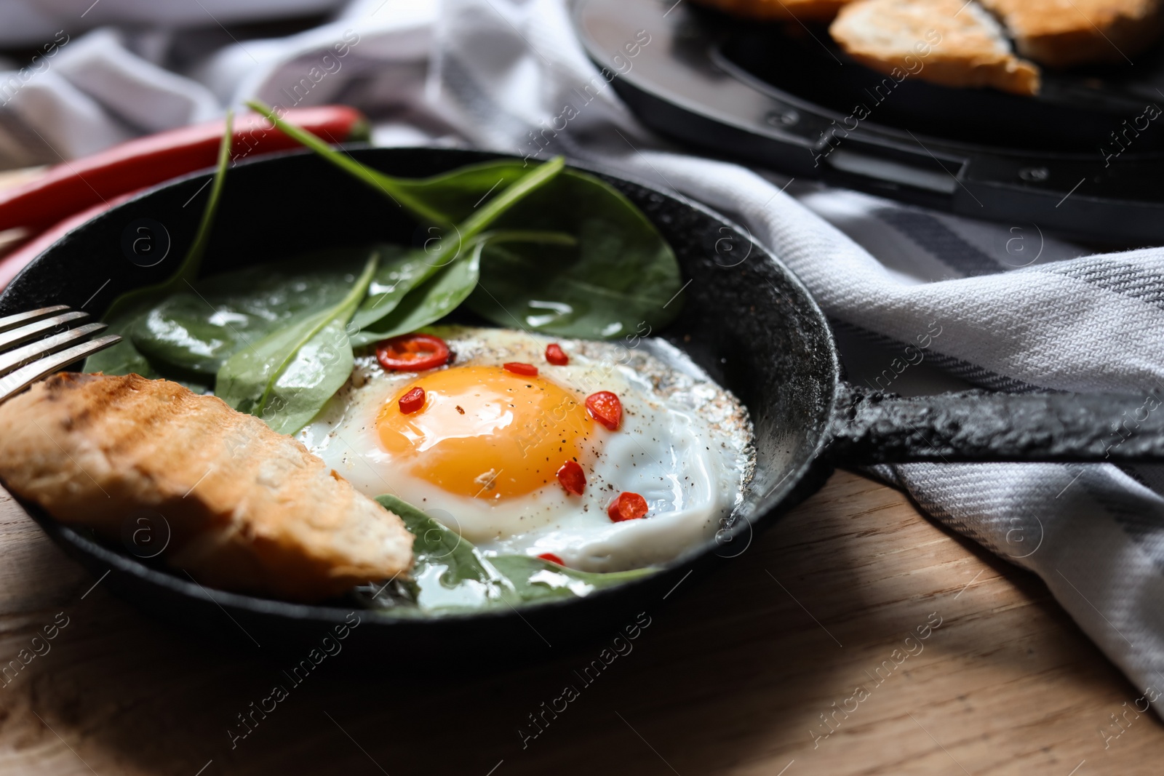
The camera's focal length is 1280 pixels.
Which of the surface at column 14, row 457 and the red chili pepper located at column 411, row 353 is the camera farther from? The red chili pepper located at column 411, row 353
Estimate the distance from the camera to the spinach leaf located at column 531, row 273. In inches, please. 11.9in
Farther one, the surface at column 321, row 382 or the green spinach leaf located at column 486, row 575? The surface at column 321, row 382
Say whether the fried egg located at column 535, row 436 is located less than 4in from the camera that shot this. No
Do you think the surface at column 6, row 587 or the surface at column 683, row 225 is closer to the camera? The surface at column 6, row 587
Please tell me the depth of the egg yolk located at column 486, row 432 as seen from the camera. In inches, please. 9.9in
